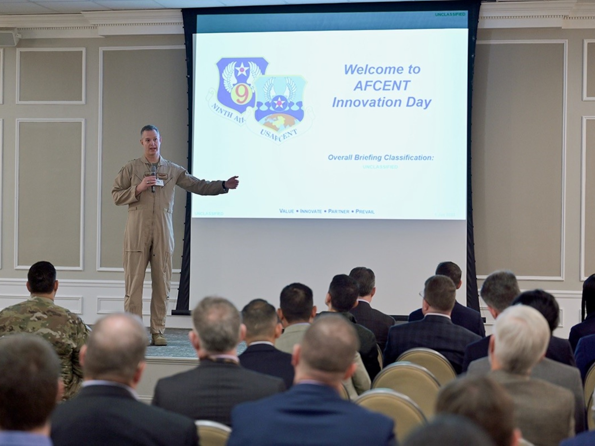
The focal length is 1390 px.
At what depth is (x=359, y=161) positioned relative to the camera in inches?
521

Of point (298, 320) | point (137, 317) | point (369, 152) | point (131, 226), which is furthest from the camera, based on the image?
point (369, 152)

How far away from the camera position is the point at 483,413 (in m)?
2.48

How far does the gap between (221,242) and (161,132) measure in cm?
135

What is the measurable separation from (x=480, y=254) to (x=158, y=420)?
1016 centimetres

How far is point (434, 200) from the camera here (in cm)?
1298

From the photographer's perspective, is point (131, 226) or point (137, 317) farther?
point (131, 226)

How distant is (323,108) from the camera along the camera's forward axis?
13.4 m

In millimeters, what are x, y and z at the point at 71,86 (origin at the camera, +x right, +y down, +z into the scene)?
(-2370, -1438, 14624)

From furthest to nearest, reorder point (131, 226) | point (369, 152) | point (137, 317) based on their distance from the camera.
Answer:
1. point (369, 152)
2. point (131, 226)
3. point (137, 317)

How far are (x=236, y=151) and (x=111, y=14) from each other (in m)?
2.03

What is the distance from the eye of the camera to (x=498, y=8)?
13.1 m

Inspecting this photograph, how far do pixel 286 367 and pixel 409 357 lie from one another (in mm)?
1045

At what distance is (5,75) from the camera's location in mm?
14863

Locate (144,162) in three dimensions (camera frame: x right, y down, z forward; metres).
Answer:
(-1.24, -0.49, 11.29)

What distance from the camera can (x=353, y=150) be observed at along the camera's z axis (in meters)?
13.3

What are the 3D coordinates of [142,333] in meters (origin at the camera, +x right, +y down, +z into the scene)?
(-0.42, 0.30, 3.74)

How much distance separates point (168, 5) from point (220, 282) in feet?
9.12

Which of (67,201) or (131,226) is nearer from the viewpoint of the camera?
(131,226)

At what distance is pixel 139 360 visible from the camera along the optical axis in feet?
12.0

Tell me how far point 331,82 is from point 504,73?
165cm

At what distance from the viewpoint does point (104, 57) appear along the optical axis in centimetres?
1449

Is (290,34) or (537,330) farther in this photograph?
(290,34)
